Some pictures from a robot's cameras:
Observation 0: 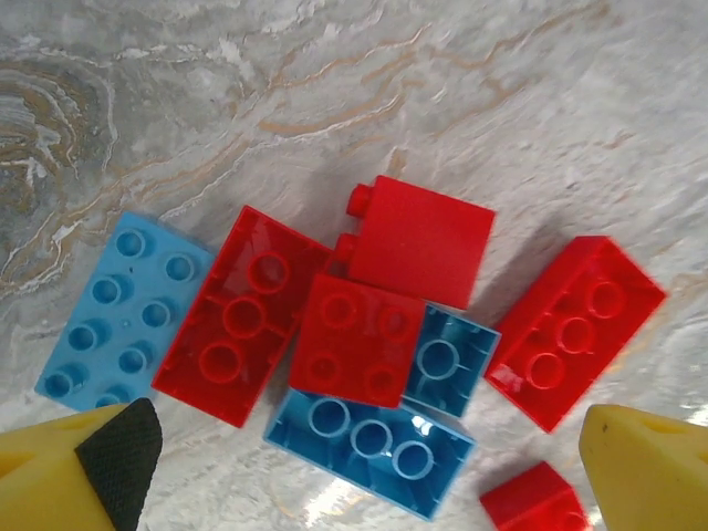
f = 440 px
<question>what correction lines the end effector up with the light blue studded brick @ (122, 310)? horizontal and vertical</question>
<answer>left 3.0 inches / up 0.1 inches</answer>
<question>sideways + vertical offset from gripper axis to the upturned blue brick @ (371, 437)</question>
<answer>right 0.1 inches / down 1.7 inches</answer>
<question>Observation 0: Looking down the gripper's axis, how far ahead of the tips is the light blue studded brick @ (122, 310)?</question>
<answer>1.8 inches</answer>
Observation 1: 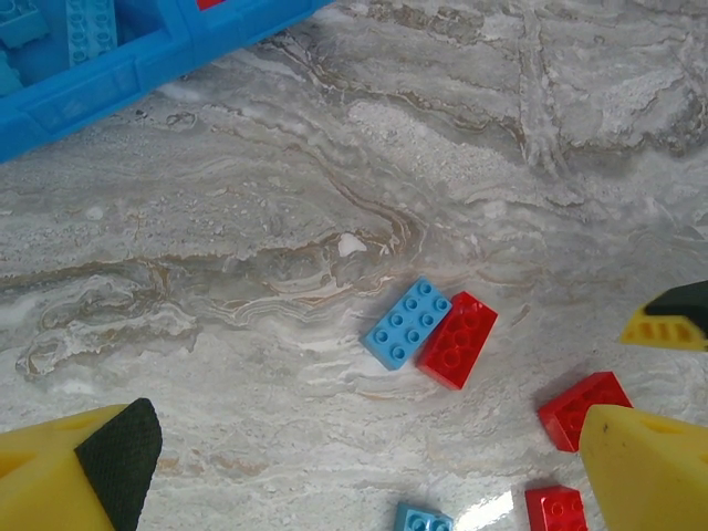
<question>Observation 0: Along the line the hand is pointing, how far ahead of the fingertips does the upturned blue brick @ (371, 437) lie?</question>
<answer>1.5 inches</answer>
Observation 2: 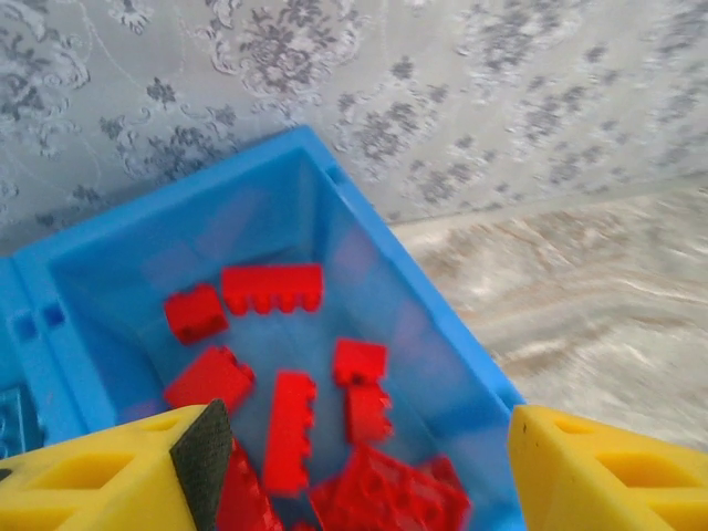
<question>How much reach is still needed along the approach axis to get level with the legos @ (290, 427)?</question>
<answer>4.3 inches</answer>
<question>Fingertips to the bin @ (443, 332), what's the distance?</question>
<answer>4.4 inches</answer>
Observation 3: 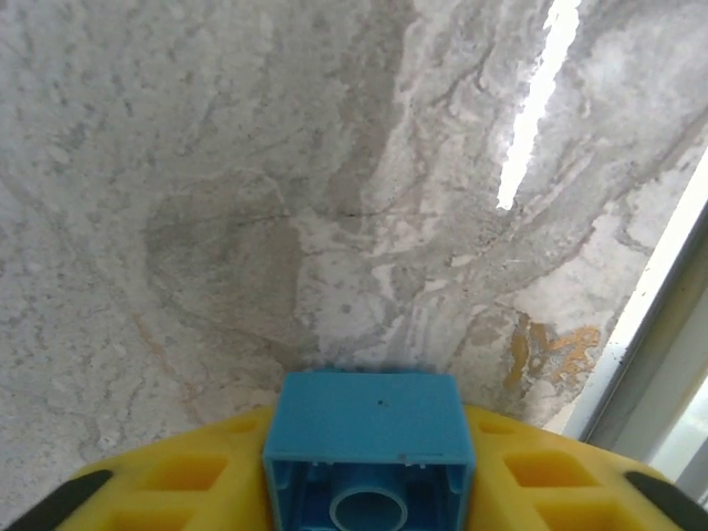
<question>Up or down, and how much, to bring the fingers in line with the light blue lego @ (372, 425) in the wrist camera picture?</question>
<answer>up 0.7 inches</answer>
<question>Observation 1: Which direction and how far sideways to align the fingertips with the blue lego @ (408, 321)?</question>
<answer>right 1.2 inches</answer>
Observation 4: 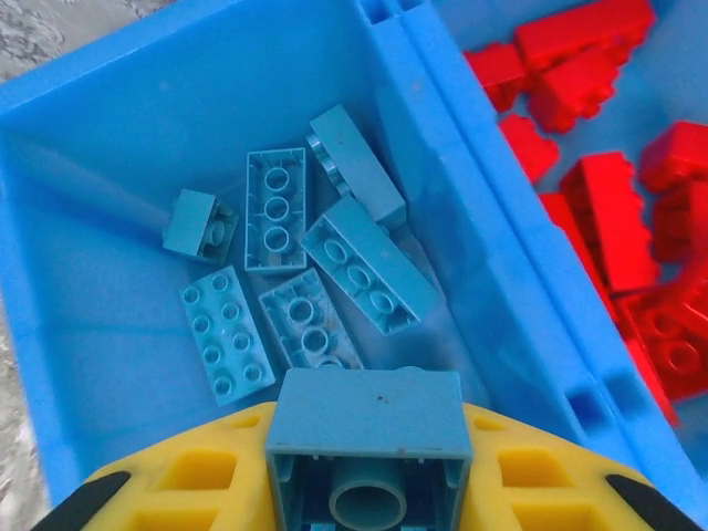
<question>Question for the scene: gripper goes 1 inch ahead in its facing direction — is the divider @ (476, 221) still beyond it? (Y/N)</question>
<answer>Y</answer>
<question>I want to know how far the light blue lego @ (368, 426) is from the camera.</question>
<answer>2.6 inches</answer>
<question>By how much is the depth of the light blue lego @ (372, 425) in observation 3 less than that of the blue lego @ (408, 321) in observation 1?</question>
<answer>9.2 inches</answer>
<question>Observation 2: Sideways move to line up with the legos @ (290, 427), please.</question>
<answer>left 1.6 inches</answer>
